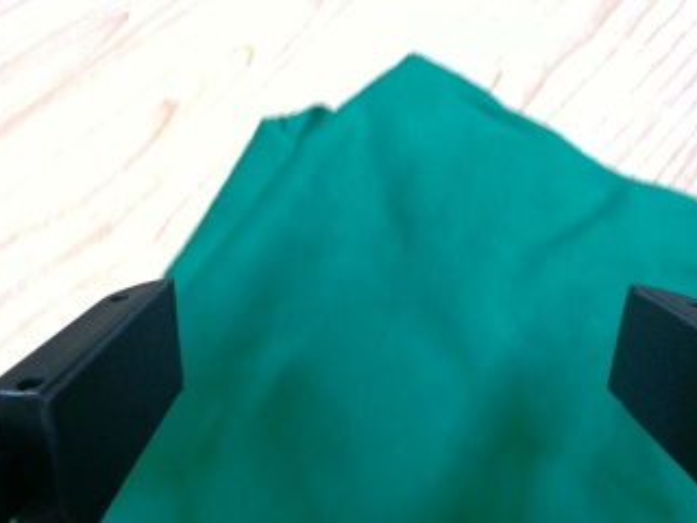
Question: What's the camera depth reading for the surface at (545, 99) in m? Digits only.
Answer: 0.18

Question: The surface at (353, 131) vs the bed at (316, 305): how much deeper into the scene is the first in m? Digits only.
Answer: not visible

Question: Find the bright wood grain. Give the pixel, then the depth in m.
Answer: (25, 142), 0.18 m

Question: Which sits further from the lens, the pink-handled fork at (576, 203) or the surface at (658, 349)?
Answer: can't see any pink-handled fork

